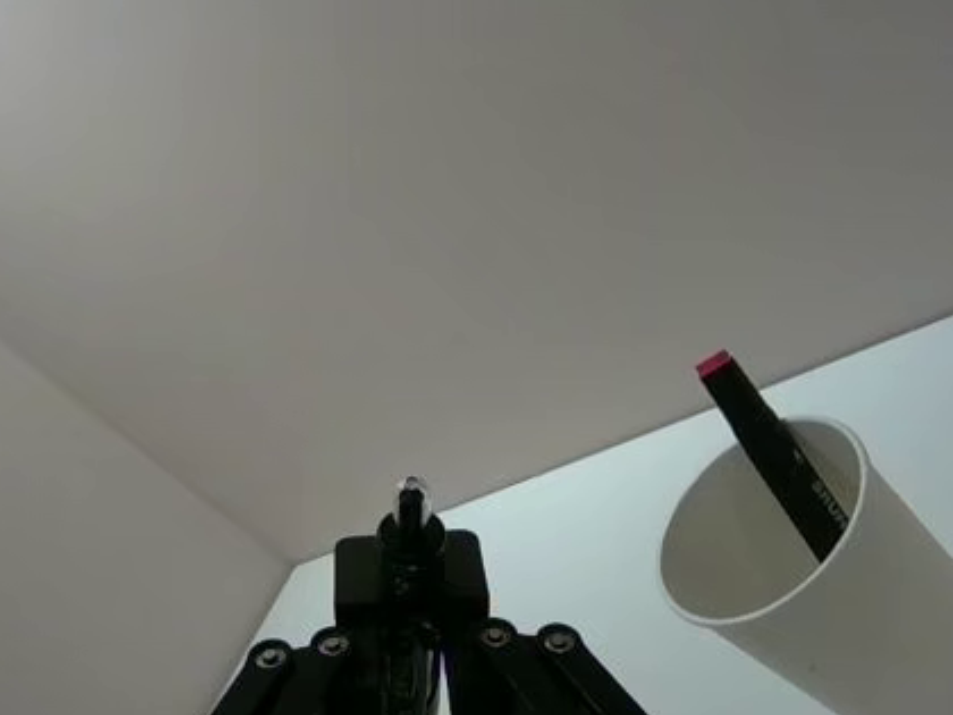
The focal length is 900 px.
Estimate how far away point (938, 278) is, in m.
0.475
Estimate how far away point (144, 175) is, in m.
0.690
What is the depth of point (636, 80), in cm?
47.4
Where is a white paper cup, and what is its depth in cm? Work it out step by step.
Location: (881, 632)
Endpoints: (803, 690), (914, 516)
Apparent size = √((914 - 803)² + (690 - 516)²) = 206 px
Actual size ≈ 7.1 cm
Depth = focal length · actual size / apparent size = 900 · 7.1 / 206 = 31.0 cm
